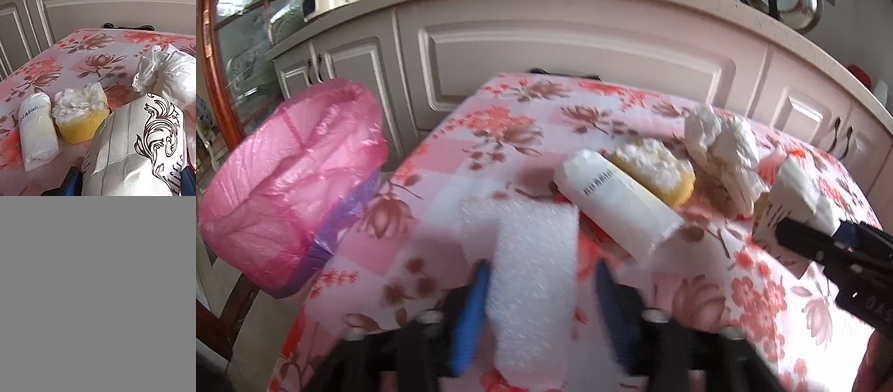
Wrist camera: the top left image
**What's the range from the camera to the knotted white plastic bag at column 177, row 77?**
Somewhere near 0.179 m.

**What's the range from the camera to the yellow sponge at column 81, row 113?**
Somewhere near 0.211 m.

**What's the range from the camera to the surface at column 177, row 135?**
Somewhere near 0.108 m.

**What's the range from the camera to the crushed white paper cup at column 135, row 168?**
Somewhere near 0.090 m.

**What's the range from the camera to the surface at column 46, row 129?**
Somewhere near 0.210 m.

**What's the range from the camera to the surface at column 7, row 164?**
Somewhere near 0.219 m.

